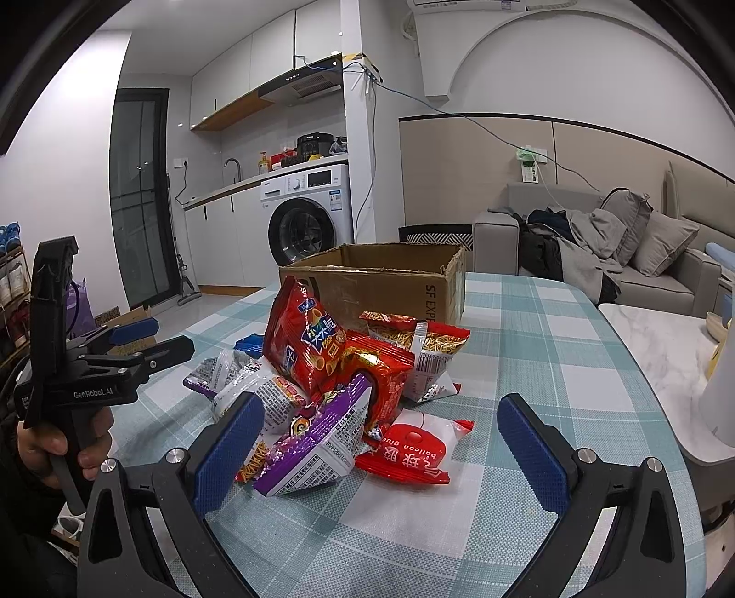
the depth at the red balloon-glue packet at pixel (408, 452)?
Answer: ~193 mm
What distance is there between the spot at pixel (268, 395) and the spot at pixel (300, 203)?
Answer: ~1833 mm
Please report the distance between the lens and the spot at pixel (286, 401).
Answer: ~220 mm
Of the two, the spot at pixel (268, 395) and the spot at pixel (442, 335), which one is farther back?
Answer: The spot at pixel (442, 335)
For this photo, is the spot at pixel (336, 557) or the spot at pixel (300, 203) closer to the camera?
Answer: The spot at pixel (336, 557)
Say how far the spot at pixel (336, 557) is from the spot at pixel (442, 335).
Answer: ~210 mm
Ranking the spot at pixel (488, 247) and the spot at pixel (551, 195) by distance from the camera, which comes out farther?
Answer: The spot at pixel (551, 195)
